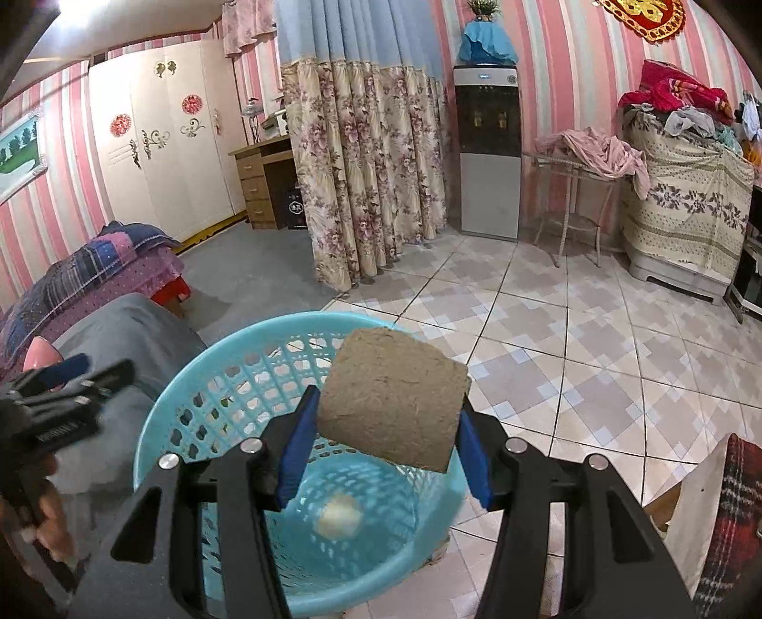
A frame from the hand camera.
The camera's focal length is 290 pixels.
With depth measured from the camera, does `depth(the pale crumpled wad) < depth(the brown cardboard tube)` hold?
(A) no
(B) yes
(A) no
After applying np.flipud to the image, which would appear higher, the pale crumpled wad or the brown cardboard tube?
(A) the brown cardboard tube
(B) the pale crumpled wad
(B) the pale crumpled wad
